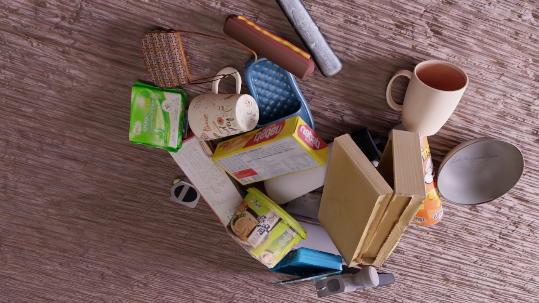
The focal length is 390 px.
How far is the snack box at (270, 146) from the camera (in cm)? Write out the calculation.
Edges: (216, 163), (320, 137)
Physical size across the line of sight ≈ 18.8 cm
Size in the image = √((320 − 216)² + (163 − 137)²) = 107 px
Depth = focal length × physical size / size in the image = 390 × 18.8 / 107 = 68.5 cm
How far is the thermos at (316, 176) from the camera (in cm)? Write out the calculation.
Edges: (264, 189), (380, 142)
Physical size across the line of sight ≈ 23.8 cm
Size in the image = √((380 − 264)² + (189 − 142)²) = 125 px
Depth = focal length × physical size / size in the image = 390 × 23.8 / 125 = 74.3 cm
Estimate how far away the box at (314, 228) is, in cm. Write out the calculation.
Edges: (316, 191), (336, 255)
Physical size across the line of sight ≈ 14.4 cm
Size in the image = √((336 − 316)² + (255 − 191)²) = 67 px
Depth = focal length × physical size / size in the image = 390 × 14.4 / 67 = 83.8 cm
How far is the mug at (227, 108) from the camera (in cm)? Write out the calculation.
Edges: (193, 133), (254, 98)
Physical size across the line of sight ≈ 11.7 cm
Size in the image = √((254 − 193)² + (133 − 98)²) = 70 px
Depth = focal length × physical size / size in the image = 390 × 11.7 / 70 = 65.2 cm
